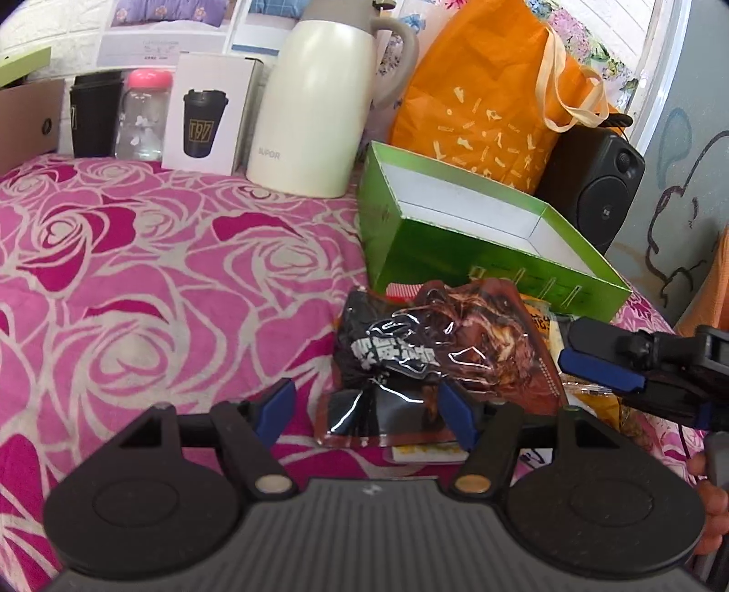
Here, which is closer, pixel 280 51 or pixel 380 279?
pixel 380 279

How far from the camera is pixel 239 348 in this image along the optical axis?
16.6cm

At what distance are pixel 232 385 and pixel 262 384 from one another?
15mm

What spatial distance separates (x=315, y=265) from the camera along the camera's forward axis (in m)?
0.249

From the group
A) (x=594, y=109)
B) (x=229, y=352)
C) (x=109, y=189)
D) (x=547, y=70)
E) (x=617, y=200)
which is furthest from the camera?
(x=617, y=200)

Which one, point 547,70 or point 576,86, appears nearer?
point 547,70

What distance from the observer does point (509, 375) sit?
17.3cm

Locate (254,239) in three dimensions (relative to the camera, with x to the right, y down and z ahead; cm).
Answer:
(-9.5, -4.9, 25.2)

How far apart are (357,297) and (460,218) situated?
30.6 centimetres

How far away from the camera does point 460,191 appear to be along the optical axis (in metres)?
0.422

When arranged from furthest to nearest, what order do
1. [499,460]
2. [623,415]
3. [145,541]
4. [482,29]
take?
[482,29]
[623,415]
[499,460]
[145,541]

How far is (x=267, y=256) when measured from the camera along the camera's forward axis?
238 mm

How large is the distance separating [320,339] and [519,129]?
1.412 ft

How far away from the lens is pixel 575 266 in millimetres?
383

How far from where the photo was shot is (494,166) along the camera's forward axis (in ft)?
1.455

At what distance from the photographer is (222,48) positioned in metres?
0.326

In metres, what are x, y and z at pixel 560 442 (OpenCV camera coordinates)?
(0.045, 0.034, 0.070)

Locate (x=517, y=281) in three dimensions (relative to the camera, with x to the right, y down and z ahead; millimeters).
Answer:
(115, -17, 260)

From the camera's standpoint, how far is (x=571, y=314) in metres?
0.296

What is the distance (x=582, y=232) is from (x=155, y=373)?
53.6cm

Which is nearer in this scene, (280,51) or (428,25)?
(280,51)

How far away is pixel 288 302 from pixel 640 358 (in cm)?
20.1

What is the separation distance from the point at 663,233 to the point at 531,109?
643 mm
